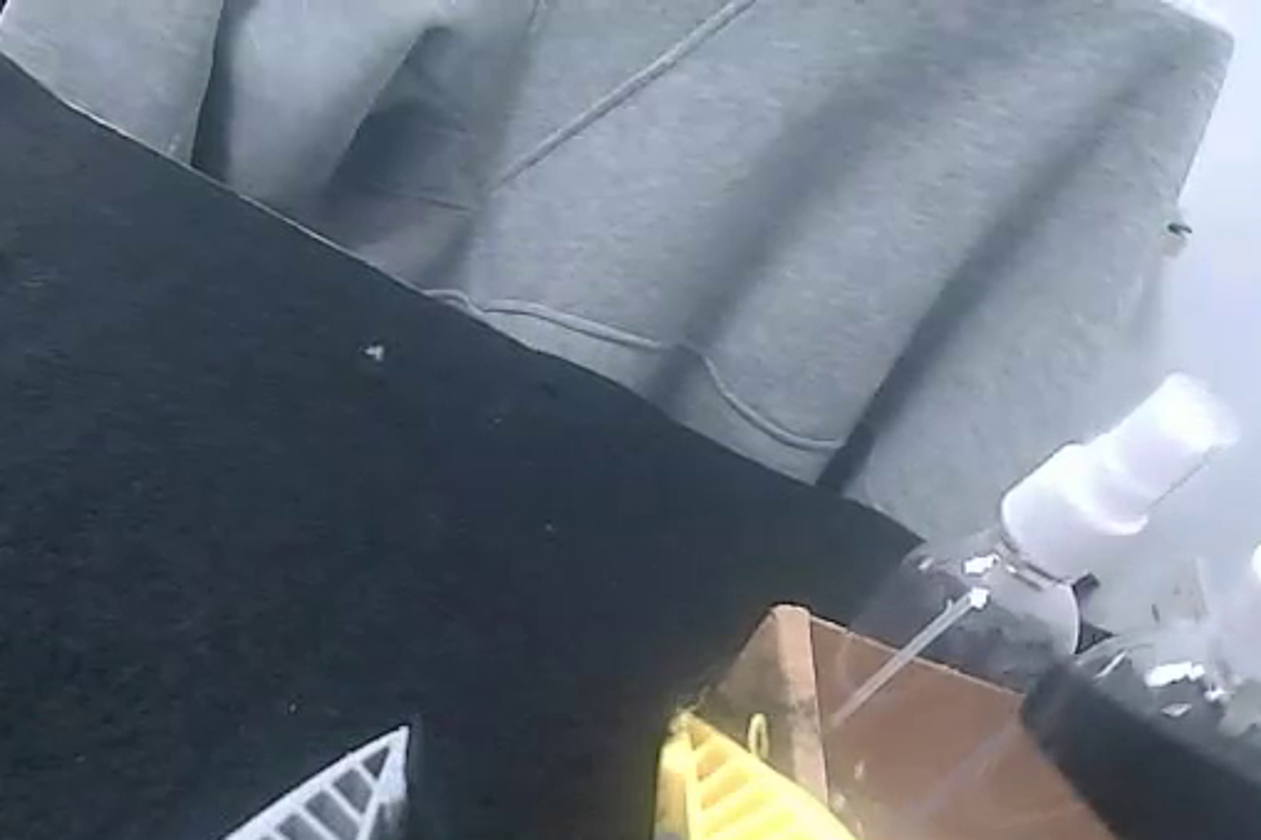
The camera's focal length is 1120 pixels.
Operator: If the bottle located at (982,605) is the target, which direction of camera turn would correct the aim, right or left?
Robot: Right
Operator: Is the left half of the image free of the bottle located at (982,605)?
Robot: Yes
